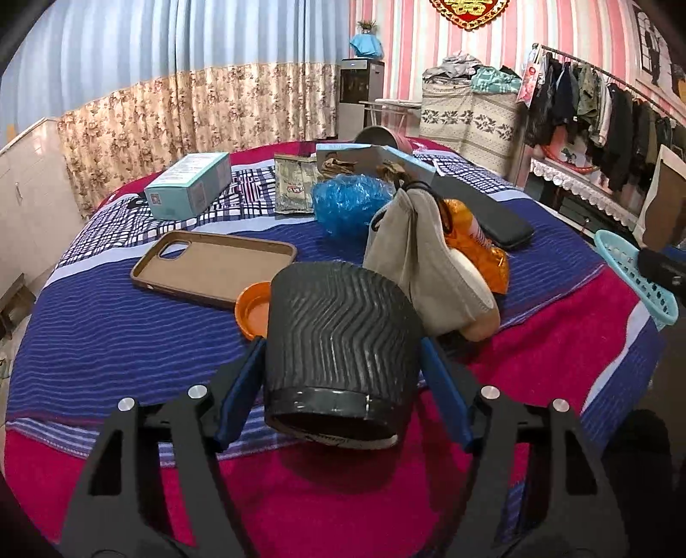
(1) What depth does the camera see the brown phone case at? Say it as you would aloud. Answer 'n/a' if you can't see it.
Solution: eight inches
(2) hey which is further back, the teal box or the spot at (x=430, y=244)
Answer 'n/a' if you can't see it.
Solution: the teal box
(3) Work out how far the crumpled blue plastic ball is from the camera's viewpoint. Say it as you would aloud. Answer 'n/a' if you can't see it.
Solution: eight inches
